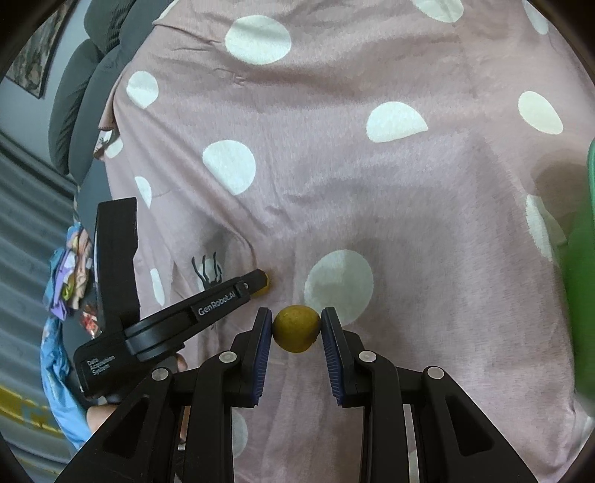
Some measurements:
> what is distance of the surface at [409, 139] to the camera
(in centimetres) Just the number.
17.0
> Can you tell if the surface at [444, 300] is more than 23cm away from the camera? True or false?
false
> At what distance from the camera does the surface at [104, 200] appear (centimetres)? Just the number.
34.1
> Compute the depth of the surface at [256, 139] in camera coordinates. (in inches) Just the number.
9.2
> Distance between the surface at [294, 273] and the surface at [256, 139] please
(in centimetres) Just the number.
15.6
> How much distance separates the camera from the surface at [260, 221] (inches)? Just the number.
10.1
